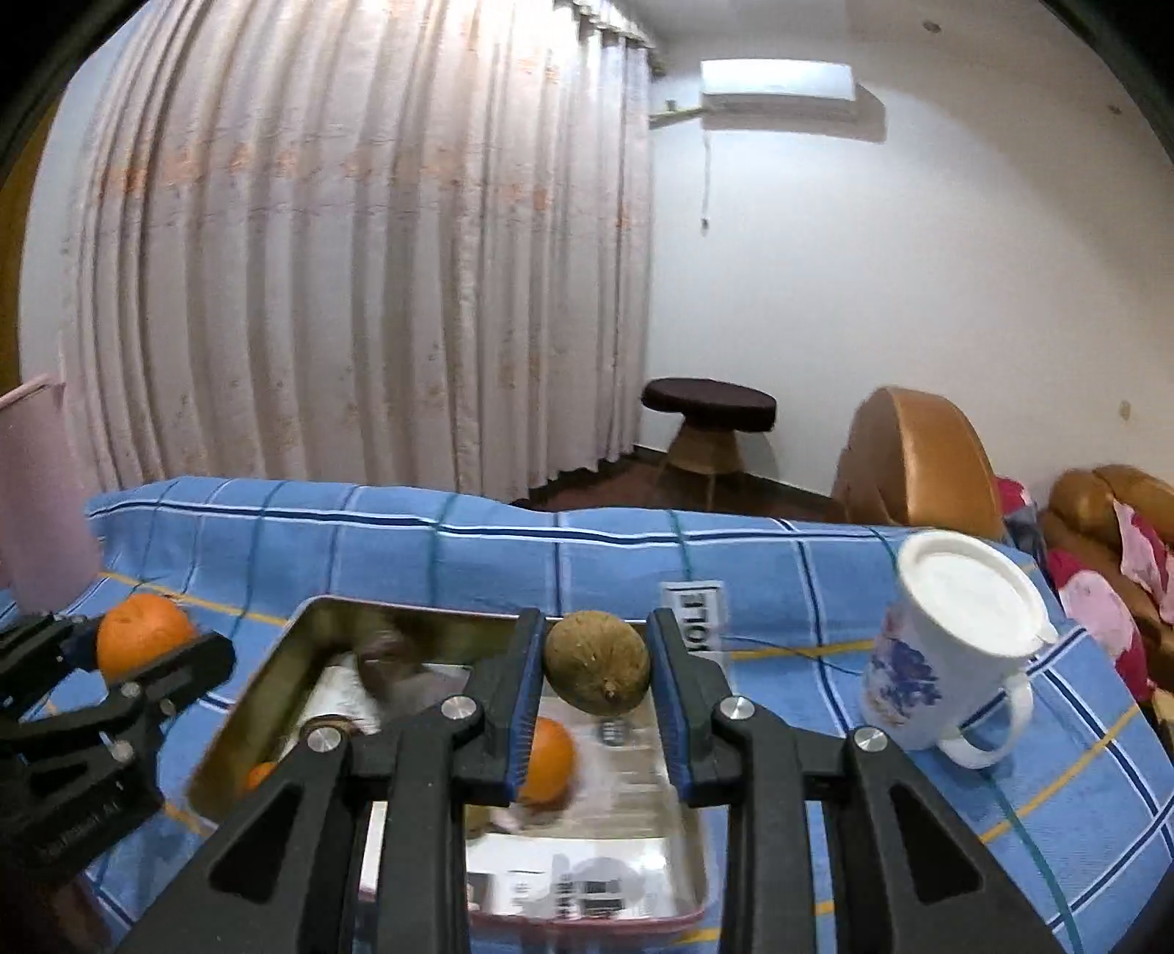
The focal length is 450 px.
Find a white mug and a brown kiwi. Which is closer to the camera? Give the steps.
White mug: pixel (968, 617), depth ≈ 15.0 cm
Brown kiwi: pixel (593, 657), depth ≈ 10.3 cm
Compare the depths: 10.3 < 15.0
Answer: brown kiwi
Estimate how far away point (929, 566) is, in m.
0.185
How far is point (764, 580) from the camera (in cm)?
25.8
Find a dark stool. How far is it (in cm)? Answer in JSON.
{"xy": [719, 409], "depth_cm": 176.2}
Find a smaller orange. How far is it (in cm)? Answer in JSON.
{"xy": [552, 750], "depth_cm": 16.5}
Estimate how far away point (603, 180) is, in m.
1.665
